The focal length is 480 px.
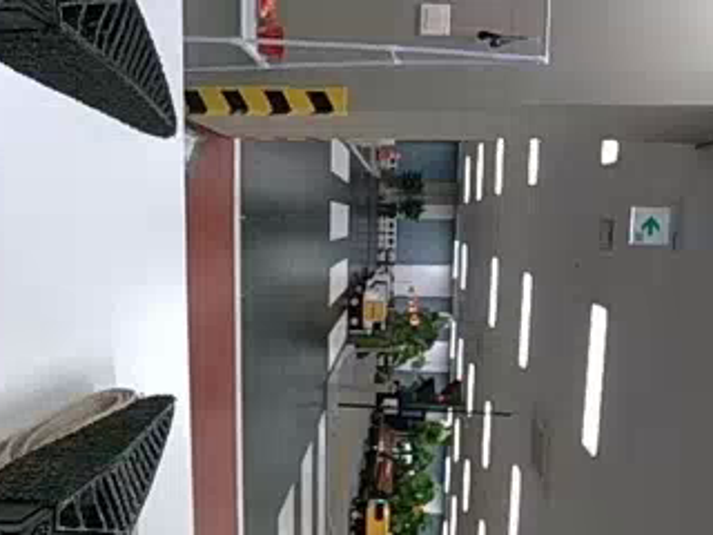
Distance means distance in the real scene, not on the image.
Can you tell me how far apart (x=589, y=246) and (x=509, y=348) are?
353.4 cm

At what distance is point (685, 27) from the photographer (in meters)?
1.849

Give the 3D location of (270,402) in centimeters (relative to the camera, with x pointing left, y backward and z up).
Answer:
(71.5, -406.4, -113.0)

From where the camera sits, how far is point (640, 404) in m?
3.246

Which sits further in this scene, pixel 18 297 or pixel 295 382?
pixel 295 382

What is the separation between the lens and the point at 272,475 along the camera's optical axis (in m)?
4.135

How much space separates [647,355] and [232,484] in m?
2.896

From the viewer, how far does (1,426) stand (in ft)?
1.139

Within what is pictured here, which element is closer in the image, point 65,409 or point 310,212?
point 65,409

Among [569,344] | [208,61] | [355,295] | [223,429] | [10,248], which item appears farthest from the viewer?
[355,295]

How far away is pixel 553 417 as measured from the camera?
5.143 m

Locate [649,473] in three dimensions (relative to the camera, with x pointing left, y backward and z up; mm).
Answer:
(-1939, -3115, -1366)

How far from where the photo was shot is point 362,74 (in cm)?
201.0

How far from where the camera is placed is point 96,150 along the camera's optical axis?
436mm

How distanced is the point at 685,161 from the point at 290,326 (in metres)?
3.439

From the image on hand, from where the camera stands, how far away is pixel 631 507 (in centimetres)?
333.4

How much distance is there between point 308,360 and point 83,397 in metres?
5.163

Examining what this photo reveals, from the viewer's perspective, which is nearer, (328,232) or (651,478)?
(651,478)

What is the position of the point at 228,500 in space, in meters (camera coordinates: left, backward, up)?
(0.829, -3.144, -1.512)

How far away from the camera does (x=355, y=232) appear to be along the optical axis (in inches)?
373.94

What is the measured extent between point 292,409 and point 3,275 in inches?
185.22

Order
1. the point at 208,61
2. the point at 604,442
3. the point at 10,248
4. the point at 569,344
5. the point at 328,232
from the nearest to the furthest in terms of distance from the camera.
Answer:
the point at 10,248 < the point at 208,61 < the point at 604,442 < the point at 569,344 < the point at 328,232

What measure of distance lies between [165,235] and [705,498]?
3140mm
